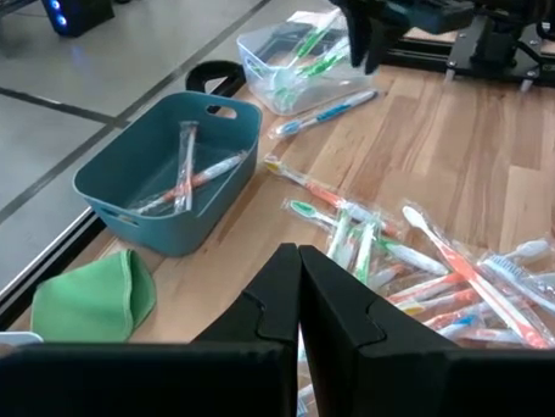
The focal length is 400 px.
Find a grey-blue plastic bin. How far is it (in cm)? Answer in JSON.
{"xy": [129, 172], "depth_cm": 47.3}
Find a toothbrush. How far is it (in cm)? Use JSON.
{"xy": [510, 315], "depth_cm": 32.2}
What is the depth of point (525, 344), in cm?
31.6
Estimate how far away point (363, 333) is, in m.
0.061
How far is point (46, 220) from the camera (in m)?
1.701
